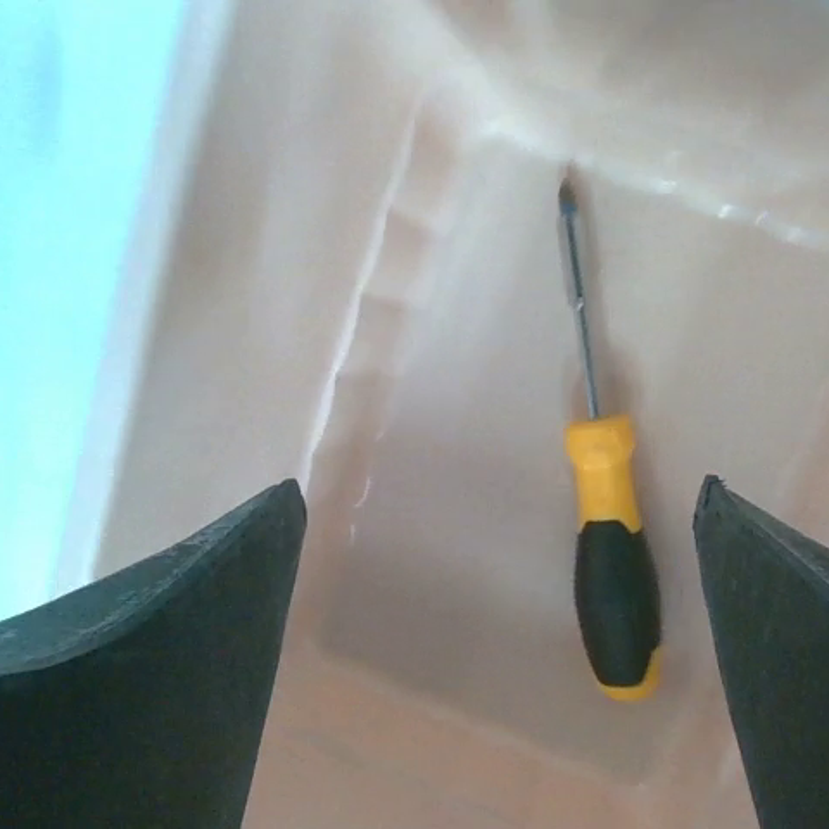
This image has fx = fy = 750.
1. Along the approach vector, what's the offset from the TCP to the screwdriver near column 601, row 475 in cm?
8.0
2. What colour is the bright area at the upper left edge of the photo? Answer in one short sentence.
It is light cyan-blue.
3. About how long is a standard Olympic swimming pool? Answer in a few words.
50 metres long
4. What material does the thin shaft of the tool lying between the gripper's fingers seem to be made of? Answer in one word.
Metal
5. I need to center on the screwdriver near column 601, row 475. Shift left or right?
right
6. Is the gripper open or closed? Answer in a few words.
It is open.
